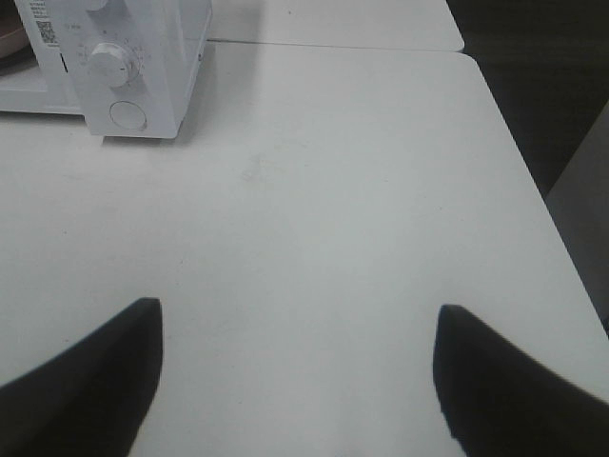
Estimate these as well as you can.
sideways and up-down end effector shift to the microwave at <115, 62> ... 6.5 inches left, then 1.7 inches up.
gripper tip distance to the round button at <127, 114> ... 17.3 inches.
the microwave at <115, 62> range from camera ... 17.2 inches.
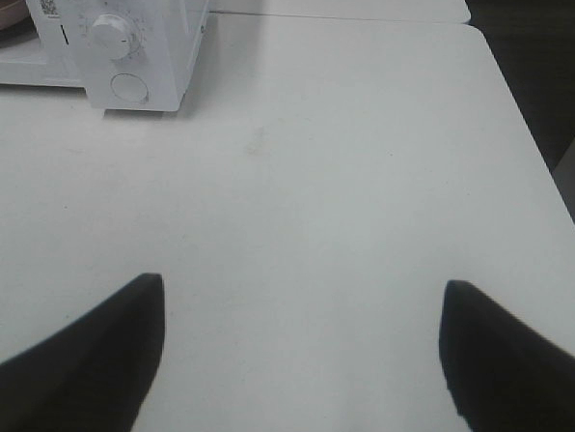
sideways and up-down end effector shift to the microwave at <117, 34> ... 6.5 inches left, then 1.7 inches up.
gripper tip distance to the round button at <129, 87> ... 17.3 inches.
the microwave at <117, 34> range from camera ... 17.2 inches.
